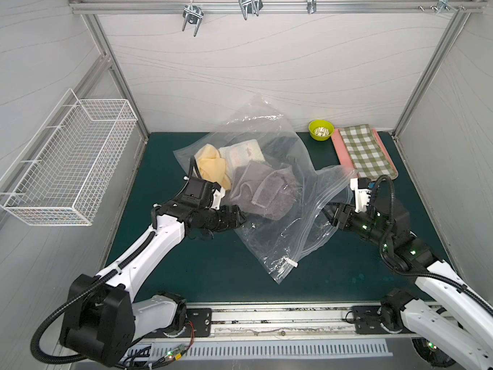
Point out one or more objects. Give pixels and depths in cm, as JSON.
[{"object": "green small bowl", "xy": [320, 130], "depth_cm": 121.4}]
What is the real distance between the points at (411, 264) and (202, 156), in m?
0.830
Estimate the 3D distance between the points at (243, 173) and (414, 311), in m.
0.633
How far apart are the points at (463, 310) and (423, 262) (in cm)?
9.5
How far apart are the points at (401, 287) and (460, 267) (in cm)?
37.6
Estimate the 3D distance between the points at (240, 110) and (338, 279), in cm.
76.5
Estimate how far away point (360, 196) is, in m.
0.691
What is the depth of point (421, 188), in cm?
111.0
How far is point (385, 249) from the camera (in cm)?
58.5
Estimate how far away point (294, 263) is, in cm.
79.7
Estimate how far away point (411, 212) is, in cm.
56.5
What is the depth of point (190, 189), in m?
0.669
